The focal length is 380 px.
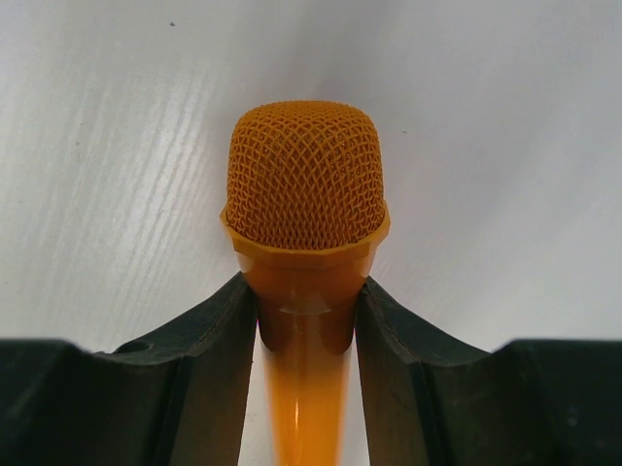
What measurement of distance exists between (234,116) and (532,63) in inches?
4.56

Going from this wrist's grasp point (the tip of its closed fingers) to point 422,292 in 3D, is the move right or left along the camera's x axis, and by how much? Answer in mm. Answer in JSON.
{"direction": "right", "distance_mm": 55}

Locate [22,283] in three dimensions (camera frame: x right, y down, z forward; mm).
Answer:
(-117, 21, 152)

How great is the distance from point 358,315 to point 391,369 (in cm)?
4.8

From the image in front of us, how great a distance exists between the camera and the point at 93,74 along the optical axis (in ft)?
0.42

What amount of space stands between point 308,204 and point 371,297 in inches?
1.44

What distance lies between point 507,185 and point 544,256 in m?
0.04

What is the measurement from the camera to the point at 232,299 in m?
0.11

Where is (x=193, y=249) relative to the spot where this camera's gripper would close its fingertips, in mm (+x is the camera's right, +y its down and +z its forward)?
(-46, -11, 7)

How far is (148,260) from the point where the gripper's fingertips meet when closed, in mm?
65

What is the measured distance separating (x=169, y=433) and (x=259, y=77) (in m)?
0.12

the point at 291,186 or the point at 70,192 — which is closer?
the point at 291,186

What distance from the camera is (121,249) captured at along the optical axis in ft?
0.50

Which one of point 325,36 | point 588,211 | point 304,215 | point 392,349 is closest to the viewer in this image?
point 392,349

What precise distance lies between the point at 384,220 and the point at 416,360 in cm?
5.1

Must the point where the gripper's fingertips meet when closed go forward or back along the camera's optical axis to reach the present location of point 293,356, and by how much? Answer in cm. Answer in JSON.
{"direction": "back", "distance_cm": 2.4}

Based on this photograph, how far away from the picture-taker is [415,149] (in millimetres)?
153

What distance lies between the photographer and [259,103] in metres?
0.14

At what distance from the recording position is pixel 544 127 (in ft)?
0.51

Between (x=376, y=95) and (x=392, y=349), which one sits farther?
(x=376, y=95)

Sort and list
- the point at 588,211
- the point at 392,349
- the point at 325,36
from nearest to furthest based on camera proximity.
the point at 392,349 < the point at 325,36 < the point at 588,211

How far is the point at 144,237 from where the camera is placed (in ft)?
0.50

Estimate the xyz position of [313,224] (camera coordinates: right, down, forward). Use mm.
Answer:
(0, -2, 96)

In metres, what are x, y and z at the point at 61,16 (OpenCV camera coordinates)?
(-0.080, -0.069, 0.120)

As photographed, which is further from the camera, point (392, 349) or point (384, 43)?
point (384, 43)

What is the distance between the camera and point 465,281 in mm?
181

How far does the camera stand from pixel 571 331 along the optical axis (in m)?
0.20
